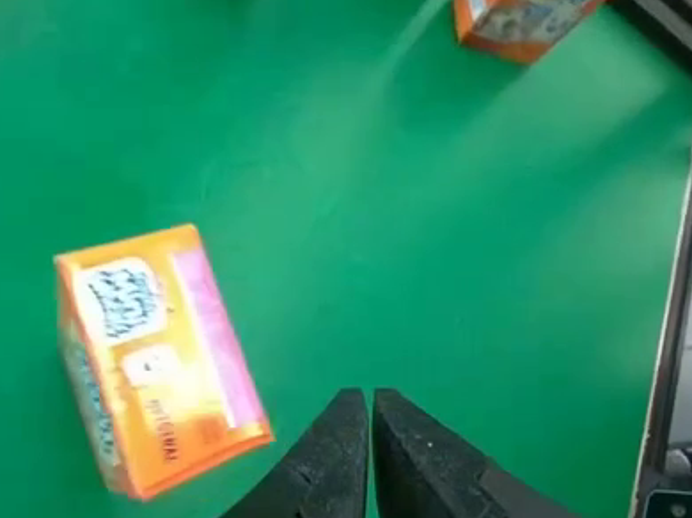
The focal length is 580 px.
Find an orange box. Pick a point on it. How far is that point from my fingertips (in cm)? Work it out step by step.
Where the fingertips would meet: pixel (370, 412), depth ≈ 11.0 cm
Orange box: pixel (173, 412), depth ≈ 15.6 cm
Ahead = object depth - fingertip depth = 15.6 - 11.0 = 4.6 cm
Right of the fingertips ≈ -4.9 cm
Down from the fingertips ≈ 0.8 cm
Straight-line distance = √(ahead² + right² + down²) = √(4.6² + (-4.9)² + 0.8²) = 6.8 cm
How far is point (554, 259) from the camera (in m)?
0.404
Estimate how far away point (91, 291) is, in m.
0.156
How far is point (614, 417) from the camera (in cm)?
39.0
